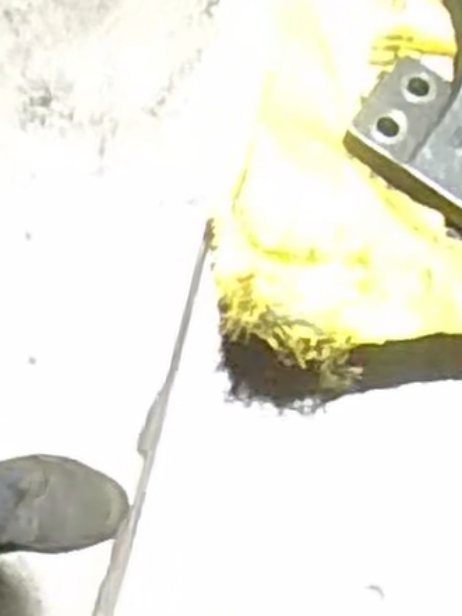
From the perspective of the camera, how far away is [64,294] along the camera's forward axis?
1.293m

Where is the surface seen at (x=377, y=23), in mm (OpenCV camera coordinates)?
(81, -157, 569)

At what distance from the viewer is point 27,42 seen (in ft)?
4.501

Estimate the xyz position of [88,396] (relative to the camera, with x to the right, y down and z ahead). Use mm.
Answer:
(-167, 103, 1260)

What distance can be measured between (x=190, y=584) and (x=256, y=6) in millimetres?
305

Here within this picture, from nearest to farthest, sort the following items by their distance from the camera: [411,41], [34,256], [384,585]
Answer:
[384,585] < [411,41] < [34,256]

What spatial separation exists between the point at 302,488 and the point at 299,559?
35mm

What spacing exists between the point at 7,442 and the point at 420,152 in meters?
0.817

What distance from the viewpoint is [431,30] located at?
1.873 feet

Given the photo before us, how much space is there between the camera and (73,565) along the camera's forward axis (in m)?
1.252

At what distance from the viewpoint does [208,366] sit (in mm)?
551

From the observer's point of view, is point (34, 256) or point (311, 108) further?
point (34, 256)

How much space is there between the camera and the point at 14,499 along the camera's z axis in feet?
3.840

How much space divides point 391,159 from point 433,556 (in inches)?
7.97

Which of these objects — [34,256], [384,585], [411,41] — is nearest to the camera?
[384,585]

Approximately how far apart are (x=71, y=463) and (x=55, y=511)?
0.065m

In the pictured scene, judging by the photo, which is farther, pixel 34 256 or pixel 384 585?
pixel 34 256

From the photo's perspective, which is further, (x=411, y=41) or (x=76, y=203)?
(x=76, y=203)

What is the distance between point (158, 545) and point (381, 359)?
147 millimetres

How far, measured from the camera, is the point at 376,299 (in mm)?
484

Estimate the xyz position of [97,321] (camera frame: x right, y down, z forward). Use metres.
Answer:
(-0.161, 0.016, 1.279)

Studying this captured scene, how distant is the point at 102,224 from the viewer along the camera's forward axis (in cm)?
130.5

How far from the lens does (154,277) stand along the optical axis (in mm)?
1281
